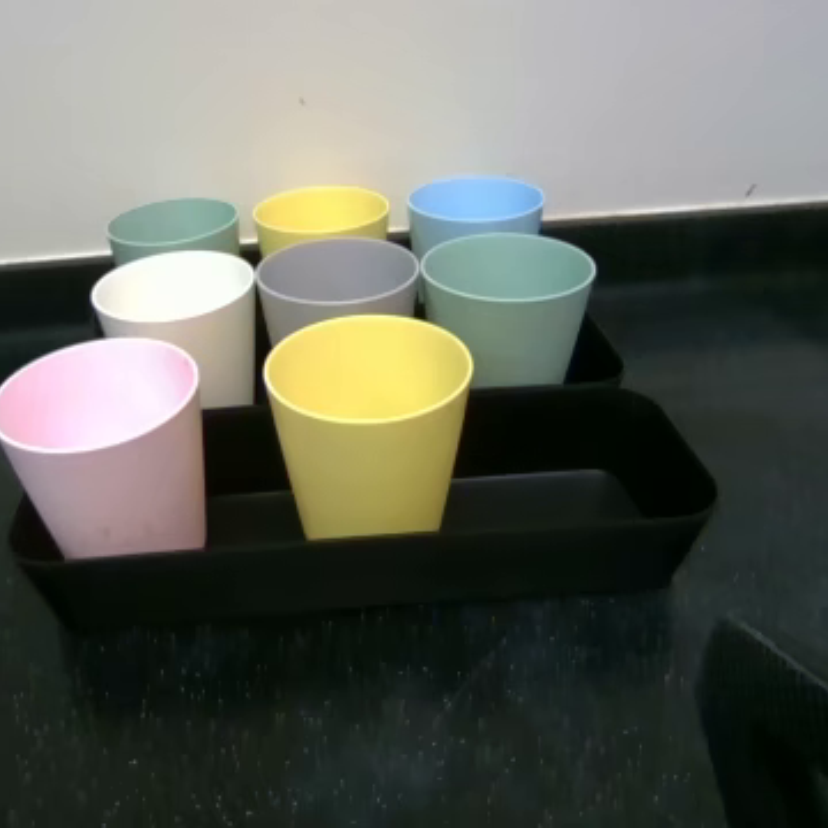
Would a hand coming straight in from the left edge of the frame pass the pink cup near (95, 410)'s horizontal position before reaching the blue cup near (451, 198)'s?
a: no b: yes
b
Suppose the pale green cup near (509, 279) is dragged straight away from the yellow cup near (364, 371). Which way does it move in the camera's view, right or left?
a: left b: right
b
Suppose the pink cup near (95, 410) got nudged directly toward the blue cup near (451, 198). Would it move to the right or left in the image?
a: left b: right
b
